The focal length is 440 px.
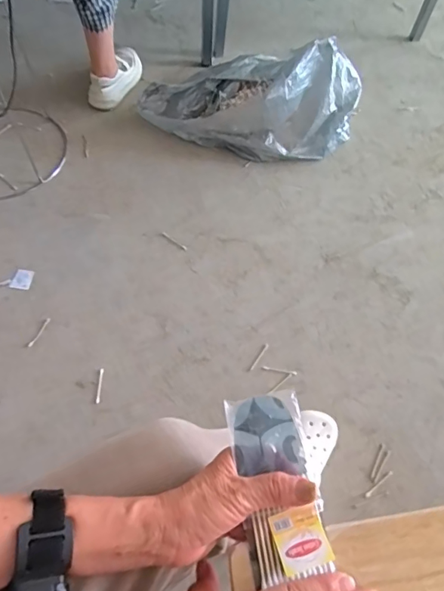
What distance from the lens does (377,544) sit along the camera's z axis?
13.77 inches

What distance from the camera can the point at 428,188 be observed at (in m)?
1.227

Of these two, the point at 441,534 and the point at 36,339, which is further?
the point at 36,339

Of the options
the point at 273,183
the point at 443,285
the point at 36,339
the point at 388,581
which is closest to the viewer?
the point at 388,581

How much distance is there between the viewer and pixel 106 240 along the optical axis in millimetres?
1086

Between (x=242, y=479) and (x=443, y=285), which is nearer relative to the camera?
(x=242, y=479)

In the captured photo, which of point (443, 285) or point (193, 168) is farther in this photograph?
point (193, 168)

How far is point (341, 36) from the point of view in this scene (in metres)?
1.514

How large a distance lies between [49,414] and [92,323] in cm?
20.9

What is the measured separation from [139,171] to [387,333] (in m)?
0.778

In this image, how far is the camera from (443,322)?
1029 millimetres

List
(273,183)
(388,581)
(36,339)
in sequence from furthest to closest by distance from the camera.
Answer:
(273,183), (36,339), (388,581)

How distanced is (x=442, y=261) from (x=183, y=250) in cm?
65.1

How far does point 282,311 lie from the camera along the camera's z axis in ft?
3.406

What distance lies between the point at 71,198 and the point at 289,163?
23.52 inches

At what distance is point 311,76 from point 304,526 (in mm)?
1088

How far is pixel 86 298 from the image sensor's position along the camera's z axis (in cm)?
100.9

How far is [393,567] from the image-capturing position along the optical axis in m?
0.343

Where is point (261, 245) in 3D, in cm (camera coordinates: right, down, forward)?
(9.9, -12.6, 111.5)

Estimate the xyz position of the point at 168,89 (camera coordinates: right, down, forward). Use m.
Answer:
(-0.152, -0.585, 1.252)

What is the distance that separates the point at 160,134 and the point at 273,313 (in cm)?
63.5

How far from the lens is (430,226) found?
1162mm

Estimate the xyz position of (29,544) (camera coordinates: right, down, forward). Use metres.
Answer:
(-0.125, 0.163, 0.288)
